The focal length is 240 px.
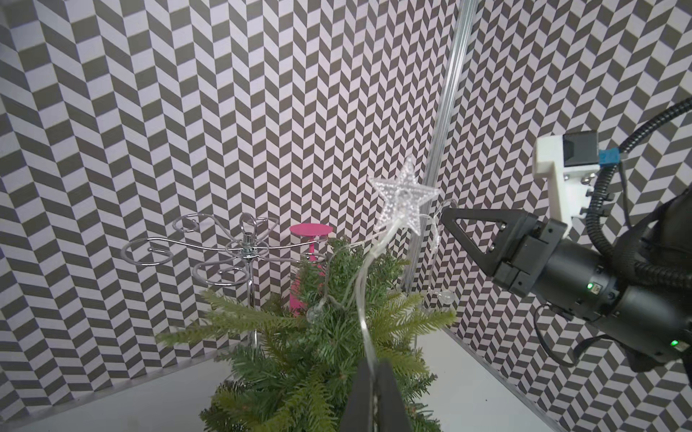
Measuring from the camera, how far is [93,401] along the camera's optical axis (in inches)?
17.14

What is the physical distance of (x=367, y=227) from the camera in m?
0.732

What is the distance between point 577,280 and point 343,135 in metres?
0.492

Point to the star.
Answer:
[405, 194]

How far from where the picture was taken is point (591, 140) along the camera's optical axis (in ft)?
0.659

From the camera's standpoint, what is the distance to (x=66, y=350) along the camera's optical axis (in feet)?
1.420

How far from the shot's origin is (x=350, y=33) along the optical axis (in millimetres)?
495

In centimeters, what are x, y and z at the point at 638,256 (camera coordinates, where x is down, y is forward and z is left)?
(2.5, 17.9, -21.3)

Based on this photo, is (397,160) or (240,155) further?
(397,160)

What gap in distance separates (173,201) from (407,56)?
587 millimetres

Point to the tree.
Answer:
(321, 347)

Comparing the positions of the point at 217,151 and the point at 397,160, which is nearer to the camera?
the point at 217,151

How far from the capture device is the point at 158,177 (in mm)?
420

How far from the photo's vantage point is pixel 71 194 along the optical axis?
1.214ft

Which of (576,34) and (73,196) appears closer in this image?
(73,196)

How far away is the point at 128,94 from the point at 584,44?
2.588 feet

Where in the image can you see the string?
[362,298]

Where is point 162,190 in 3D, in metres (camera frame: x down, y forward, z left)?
(-0.047, 0.430, 0.339)

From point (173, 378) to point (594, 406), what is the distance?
2.846ft

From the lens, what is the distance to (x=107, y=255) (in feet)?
1.369
